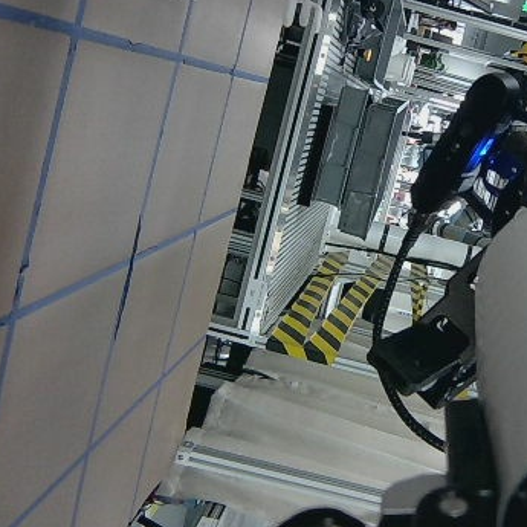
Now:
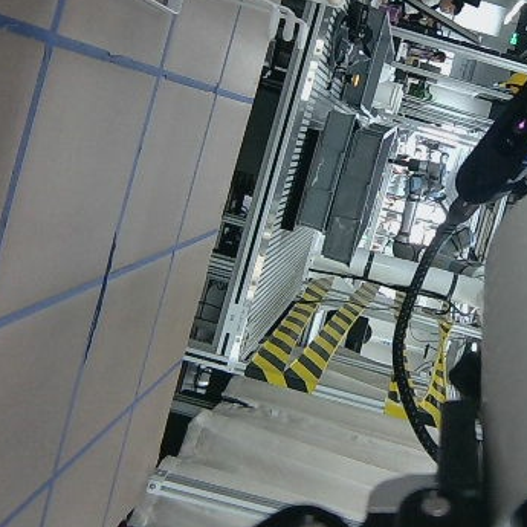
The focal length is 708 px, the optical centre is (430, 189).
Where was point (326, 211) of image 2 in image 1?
[341, 186]
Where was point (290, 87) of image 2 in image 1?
[304, 63]
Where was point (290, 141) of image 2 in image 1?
[305, 117]
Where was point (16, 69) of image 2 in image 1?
[43, 63]
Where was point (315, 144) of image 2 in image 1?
[329, 120]
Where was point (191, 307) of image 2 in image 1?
[213, 284]
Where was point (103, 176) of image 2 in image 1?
[127, 161]
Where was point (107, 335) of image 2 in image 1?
[135, 314]
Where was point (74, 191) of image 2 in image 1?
[100, 177]
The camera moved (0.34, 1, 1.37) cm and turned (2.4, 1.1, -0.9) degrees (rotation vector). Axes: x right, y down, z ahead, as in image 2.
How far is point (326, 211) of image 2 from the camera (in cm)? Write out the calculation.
In image 1: (341, 186)
Lens distortion: small
Without the rotation = (341, 186) rotated by (-2.4, -1.1, 0.9) degrees = (327, 214)
Shift in y = 214 − 211 = 3 px, too small to triangulate
Depth ≈ 203.0 cm
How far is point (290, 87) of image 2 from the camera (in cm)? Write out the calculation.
In image 1: (304, 63)
Lens distortion: small
Without the rotation = (304, 63) rotated by (-2.4, -1.1, 0.9) degrees = (293, 91)
Shift in y = 91 − 87 = 4 px, too small to triangulate
Depth ≈ 176.4 cm
